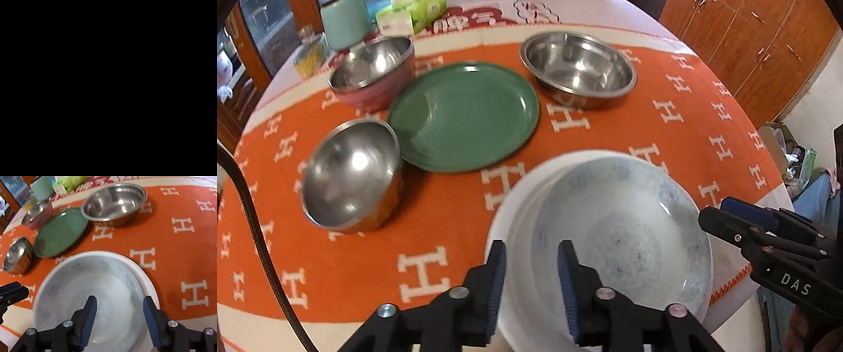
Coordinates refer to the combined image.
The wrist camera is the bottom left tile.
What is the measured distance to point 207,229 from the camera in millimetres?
205

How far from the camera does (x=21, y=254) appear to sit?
307 millimetres

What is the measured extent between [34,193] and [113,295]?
660 mm

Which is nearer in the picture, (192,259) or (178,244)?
(192,259)

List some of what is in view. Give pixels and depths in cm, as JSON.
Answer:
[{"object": "white plate", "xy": [146, 282], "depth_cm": 17.7}, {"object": "patterned bowl", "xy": [111, 303], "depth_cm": 19.1}]

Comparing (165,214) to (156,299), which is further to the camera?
(165,214)

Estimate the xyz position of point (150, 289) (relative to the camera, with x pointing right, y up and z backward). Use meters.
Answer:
(0.058, -0.035, -0.170)

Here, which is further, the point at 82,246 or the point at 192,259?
the point at 82,246

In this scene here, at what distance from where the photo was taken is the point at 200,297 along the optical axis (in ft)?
0.507

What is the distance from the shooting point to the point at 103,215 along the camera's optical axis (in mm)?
307

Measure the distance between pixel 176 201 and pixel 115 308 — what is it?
0.296 meters

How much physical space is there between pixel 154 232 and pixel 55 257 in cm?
22.9

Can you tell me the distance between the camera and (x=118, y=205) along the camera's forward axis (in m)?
0.310

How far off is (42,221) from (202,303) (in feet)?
1.436

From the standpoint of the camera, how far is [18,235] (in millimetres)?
454

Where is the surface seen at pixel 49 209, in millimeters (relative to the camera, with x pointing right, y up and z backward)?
(-186, 168, -347)

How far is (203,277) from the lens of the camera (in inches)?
6.58

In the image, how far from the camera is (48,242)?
0.326 m
